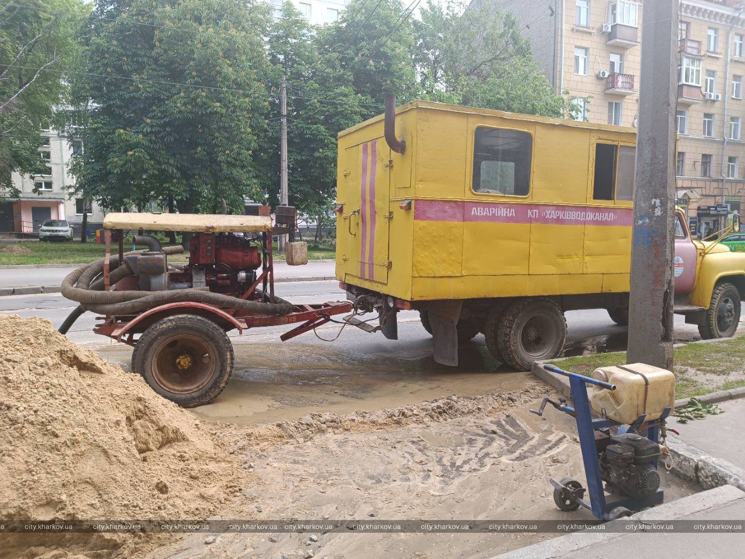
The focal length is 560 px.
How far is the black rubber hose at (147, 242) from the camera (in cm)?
667.2
